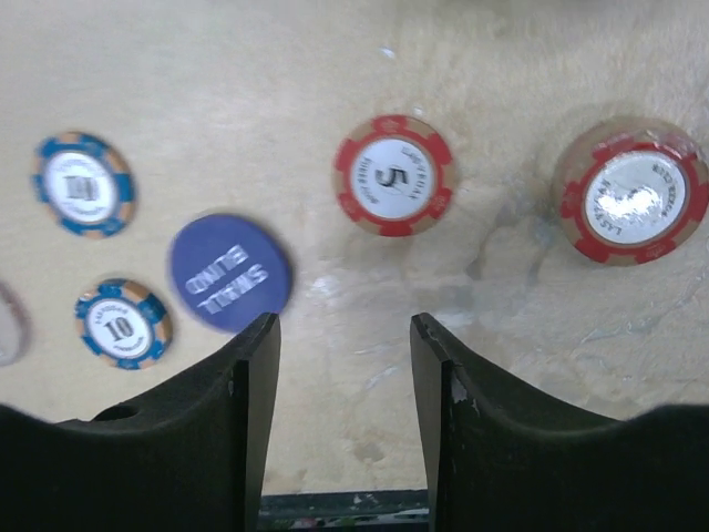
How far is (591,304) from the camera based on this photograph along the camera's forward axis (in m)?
0.166

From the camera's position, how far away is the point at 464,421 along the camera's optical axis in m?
0.081

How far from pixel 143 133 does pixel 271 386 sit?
100 mm

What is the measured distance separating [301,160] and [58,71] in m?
0.089

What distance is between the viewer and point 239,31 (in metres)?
0.149

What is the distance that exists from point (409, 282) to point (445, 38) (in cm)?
8.0

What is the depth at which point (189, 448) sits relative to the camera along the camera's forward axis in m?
0.065

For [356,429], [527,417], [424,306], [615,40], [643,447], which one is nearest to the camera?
[643,447]

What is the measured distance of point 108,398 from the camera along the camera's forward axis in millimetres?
220

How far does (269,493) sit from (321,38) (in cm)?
19.9

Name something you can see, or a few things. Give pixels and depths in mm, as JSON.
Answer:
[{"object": "red chip", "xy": [393, 175], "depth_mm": 157}, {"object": "blue button", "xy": [228, 273], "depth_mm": 179}, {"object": "table", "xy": [581, 333], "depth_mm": 171}]

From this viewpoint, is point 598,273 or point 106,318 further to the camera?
point 106,318

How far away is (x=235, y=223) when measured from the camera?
0.171 metres

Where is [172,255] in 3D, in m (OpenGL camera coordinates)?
(-0.069, 0.004, -0.181)

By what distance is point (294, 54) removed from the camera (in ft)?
0.491

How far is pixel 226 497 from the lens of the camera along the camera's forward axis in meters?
0.084

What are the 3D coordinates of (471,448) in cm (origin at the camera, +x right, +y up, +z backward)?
(1.9, -2.9, -7.6)

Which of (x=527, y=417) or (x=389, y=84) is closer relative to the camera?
(x=527, y=417)
